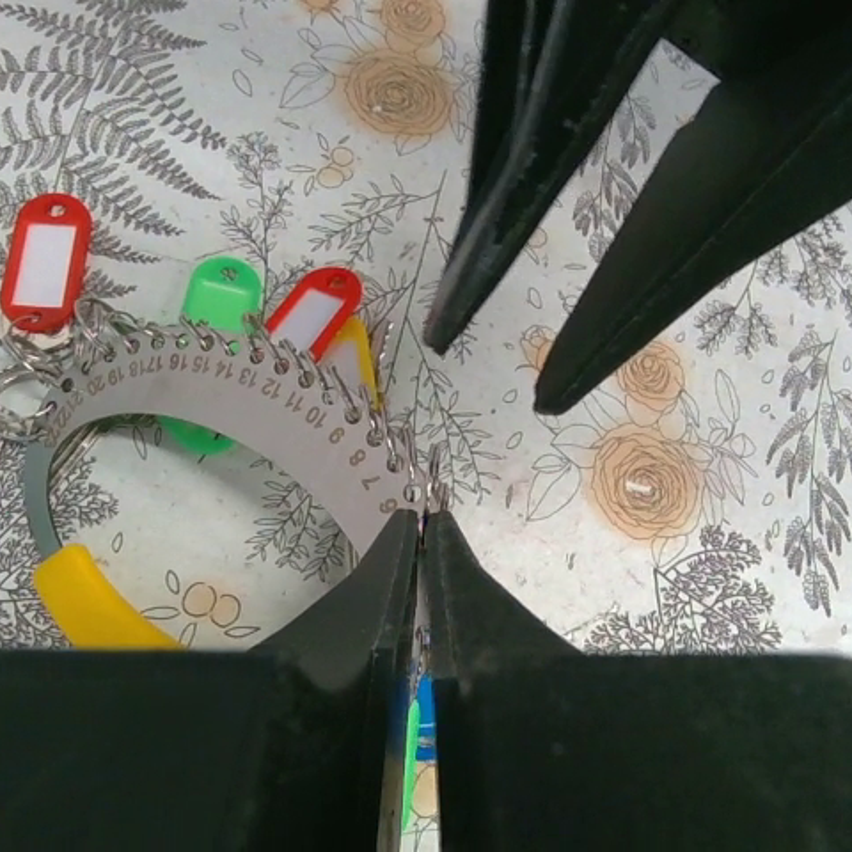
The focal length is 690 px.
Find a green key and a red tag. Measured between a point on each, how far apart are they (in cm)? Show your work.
Green key: at (224, 291), depth ≈ 21.5 cm
Red tag: at (43, 284), depth ≈ 20.8 cm
Difference in the image plane ≈ 5.3 cm
Depth difference = 21.5 - 20.8 = 0.7 cm
Total distance = sqrt(difference in the image plane^2 + depth difference^2) = sqrt(5.3^2 + 0.7^2) = 5.3 cm
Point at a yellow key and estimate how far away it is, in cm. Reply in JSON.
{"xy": [86, 604], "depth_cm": 17.3}
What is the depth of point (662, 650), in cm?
21.6
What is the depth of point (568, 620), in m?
0.21
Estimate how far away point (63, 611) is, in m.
0.17
